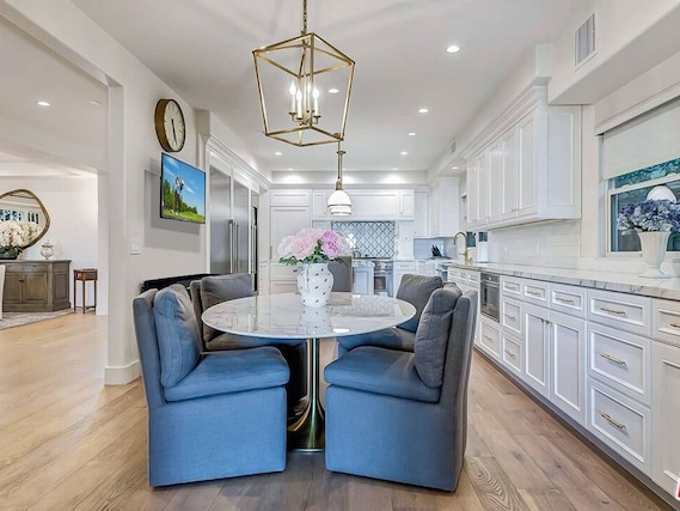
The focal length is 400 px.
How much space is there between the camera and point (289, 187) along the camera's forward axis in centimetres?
817

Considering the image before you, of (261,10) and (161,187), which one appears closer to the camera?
(261,10)

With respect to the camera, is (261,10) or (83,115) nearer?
(261,10)

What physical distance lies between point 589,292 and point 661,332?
52cm

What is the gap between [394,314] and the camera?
204 cm

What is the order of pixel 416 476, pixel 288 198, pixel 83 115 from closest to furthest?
pixel 416 476 → pixel 83 115 → pixel 288 198

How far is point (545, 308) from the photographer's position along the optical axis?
264 centimetres

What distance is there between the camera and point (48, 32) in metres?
2.44

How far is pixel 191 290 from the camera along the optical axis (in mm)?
2830

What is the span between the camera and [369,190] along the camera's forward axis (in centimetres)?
805

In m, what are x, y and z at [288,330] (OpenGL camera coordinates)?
(-0.21, -0.31, -1.65)

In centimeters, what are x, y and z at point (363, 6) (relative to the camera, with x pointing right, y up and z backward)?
(16, 162, -261)

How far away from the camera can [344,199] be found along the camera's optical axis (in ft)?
18.4

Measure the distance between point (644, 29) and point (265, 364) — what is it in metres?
2.61

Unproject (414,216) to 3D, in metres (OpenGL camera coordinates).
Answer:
(1.49, 0.79, -7.99)

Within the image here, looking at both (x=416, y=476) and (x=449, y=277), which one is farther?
(x=449, y=277)

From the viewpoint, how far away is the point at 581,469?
1.96 m

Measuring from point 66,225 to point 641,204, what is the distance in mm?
9187

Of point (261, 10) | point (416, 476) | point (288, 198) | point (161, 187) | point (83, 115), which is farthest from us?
point (288, 198)

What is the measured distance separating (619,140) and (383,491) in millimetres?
2872

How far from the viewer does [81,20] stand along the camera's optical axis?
274 centimetres

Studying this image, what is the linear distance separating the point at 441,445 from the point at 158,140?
3551mm

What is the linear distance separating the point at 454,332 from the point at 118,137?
118 inches
